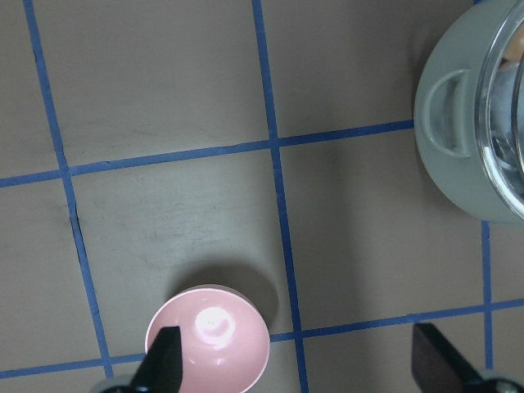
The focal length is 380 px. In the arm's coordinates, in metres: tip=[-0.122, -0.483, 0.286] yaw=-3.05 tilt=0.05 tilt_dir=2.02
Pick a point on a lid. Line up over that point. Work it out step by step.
Lid: at (497, 67)
Going straight down, the gripper lands at: (270, 209)
Gap right in the image ~ 0.176 m
Gap up in the image ~ 0.135 m
Image right, in the arm's axes = (cos(yaw), sin(yaw)) = (cos(-3.05), sin(-3.05)) = (-0.996, -0.091)
Image up, in the arm's axes = (-sin(yaw), cos(yaw)) = (0.091, -0.996)
Move = gap right * image right + gap up * image up = 0.176 * (-0.996, -0.091) + 0.135 * (0.091, -0.996) = (-0.163, -0.150) m
Target = tip + move = (-0.122, -0.483) + (-0.163, -0.150) = (-0.285, -0.633) m
Length of the move = sqrt((-0.163)**2 + (-0.150)**2) = 0.222 m
Lined up to begin with (within 0.02 m)? 0.222 >= 0.02, so no
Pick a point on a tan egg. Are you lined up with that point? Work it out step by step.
Tan egg: at (510, 55)
Going straight down, the gripper lands at: (270, 209)
Gap right in the image ~ 0.204 m
Gap up in the image ~ 0.151 m
Image right, in the arm's axes = (cos(yaw), sin(yaw)) = (cos(-3.05), sin(-3.05)) = (-0.996, -0.091)
Image up, in the arm's axes = (-sin(yaw), cos(yaw)) = (0.091, -0.996)
Move = gap right * image right + gap up * image up = 0.204 * (-0.996, -0.091) + 0.151 * (0.091, -0.996) = (-0.189, -0.169) m
Target = tip + move = (-0.122, -0.483) + (-0.189, -0.169) = (-0.311, -0.652) m
Length of the move = sqrt((-0.189)**2 + (-0.169)**2) = 0.254 m
Lined up (within 0.02 m)? 0.254 >= 0.02, so no
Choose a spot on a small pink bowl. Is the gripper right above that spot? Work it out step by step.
Small pink bowl: at (224, 333)
Going straight down, the gripper lands at: (270, 209)
Gap right in the image ~ -0.057 m
Gap up in the image ~ -0.150 m
Image right, in the arm's axes = (cos(yaw), sin(yaw)) = (cos(-3.05), sin(-3.05)) = (-0.996, -0.091)
Image up, in the arm's axes = (-sin(yaw), cos(yaw)) = (0.091, -0.996)
Move = gap right * image right + gap up * image up = -0.057 * (-0.996, -0.091) + (-0.150) * (0.091, -0.996) = (0.043, 0.155) m
Target = tip + move = (-0.122, -0.483) + (0.043, 0.155) = (-0.079, -0.328) m
Length of the move = sqrt(0.043**2 + 0.155**2) = 0.161 m
Lined up (within 0.02 m)? 0.161 >= 0.02, so no
